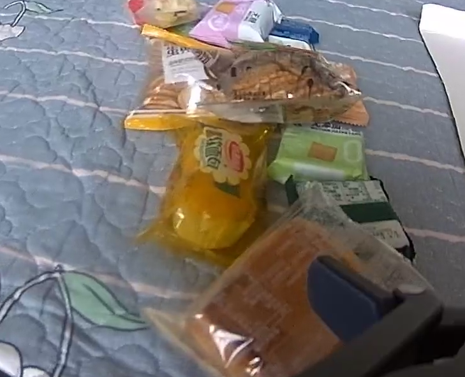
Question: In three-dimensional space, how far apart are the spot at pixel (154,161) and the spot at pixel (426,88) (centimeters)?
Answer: Approx. 26.4 cm.

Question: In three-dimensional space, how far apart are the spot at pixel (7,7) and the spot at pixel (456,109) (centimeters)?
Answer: Approx. 46.3 cm.

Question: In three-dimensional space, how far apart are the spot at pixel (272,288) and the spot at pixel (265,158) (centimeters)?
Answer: Approx. 10.3 cm.

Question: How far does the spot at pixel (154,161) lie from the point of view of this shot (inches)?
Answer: Approx. 11.4 in.

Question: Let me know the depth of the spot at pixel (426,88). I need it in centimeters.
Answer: Approx. 40.4 cm.

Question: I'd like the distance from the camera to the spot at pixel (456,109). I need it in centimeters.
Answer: Approx. 37.5 cm.

